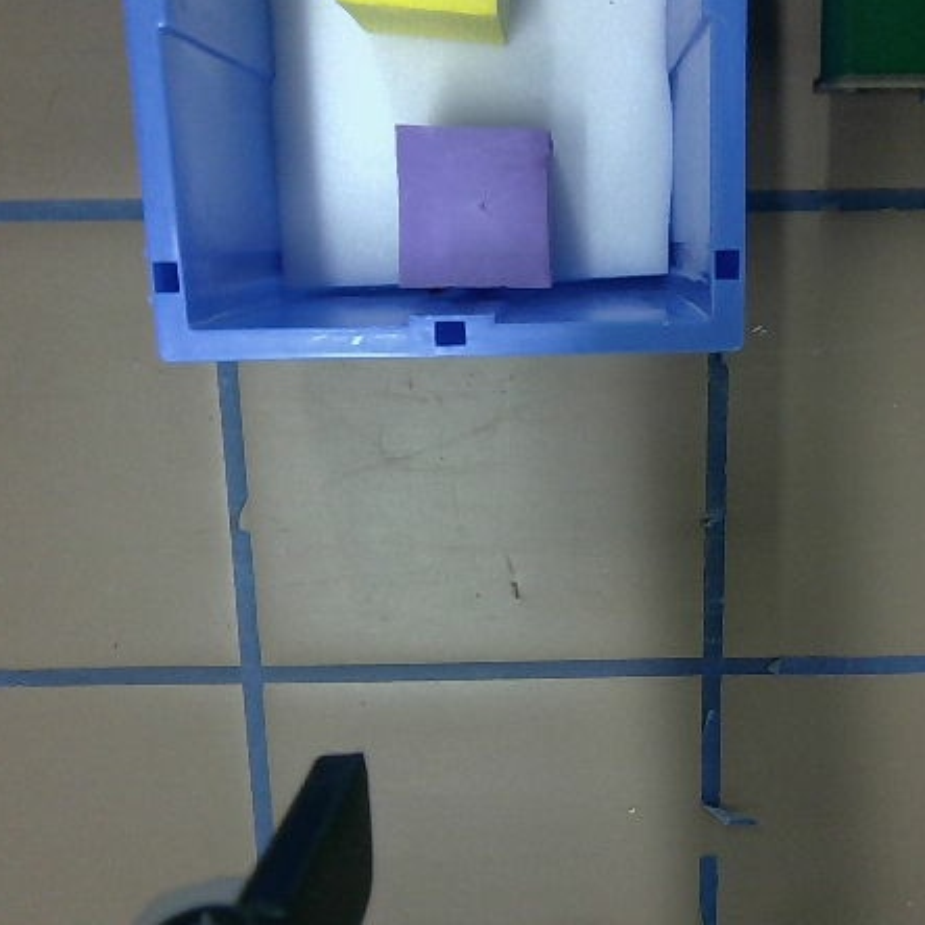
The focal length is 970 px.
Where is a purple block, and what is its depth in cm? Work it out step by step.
Location: (475, 203)
Edges: (473, 128), (473, 287)
Size in the image = 287 - 128 = 159 px
Physical size: about 6.3 cm
Depth = focal length * physical size / size in the image = 970 * 6.3 / 159 = 38.4 cm
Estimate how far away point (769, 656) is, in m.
0.509
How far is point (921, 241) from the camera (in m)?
0.463
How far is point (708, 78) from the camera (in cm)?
32.5
